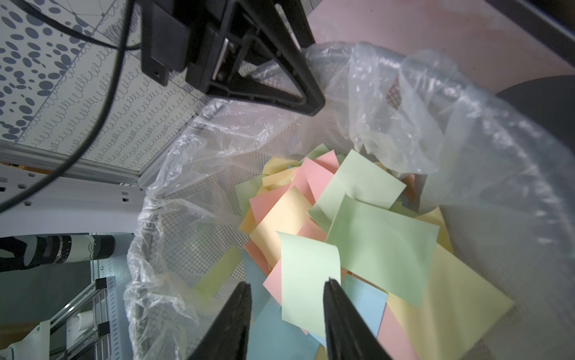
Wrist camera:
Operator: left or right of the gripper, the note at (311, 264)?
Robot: right
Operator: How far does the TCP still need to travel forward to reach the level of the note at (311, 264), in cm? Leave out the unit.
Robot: 5
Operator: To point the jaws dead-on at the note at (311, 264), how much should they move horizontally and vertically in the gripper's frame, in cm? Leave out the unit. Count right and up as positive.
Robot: (2, -4)
